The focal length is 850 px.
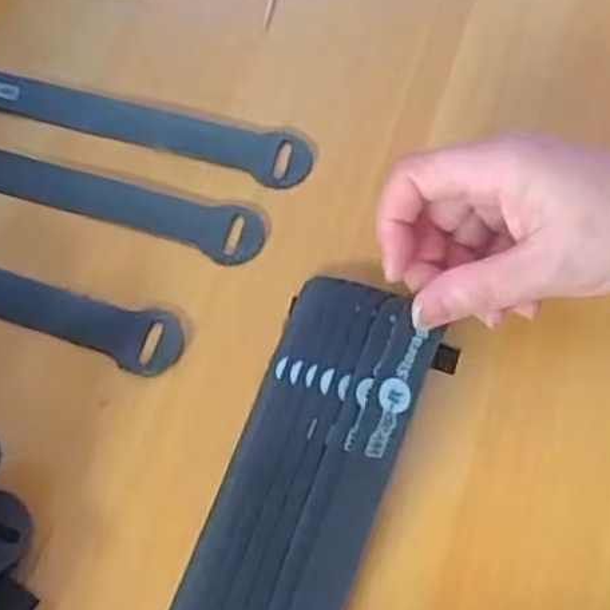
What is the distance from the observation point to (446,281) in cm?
30.9

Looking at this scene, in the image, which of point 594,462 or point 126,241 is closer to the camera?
point 594,462

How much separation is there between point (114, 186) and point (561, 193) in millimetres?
190

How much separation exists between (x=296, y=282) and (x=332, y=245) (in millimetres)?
24

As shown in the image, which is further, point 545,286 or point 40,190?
point 40,190

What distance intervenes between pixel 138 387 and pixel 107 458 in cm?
2.9

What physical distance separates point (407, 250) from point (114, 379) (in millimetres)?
126

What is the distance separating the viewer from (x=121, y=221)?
0.368 metres

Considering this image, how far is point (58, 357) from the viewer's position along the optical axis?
0.343 metres

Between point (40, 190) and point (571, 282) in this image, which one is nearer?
point (571, 282)

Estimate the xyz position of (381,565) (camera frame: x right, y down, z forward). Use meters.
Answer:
(0.029, 0.098, 0.318)

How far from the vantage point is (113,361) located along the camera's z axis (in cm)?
34.1

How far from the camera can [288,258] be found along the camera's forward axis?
359 millimetres

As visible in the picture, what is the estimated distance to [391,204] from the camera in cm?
31.4

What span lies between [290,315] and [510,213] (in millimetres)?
98

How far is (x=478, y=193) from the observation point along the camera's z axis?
0.309 meters

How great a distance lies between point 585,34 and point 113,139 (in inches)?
9.50

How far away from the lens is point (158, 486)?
12.77 inches

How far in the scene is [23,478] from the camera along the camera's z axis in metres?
0.331

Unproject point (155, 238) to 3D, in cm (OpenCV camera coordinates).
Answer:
(-6.3, -2.8, 36.3)

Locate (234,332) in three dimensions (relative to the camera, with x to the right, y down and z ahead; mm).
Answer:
(-28, 11, 345)
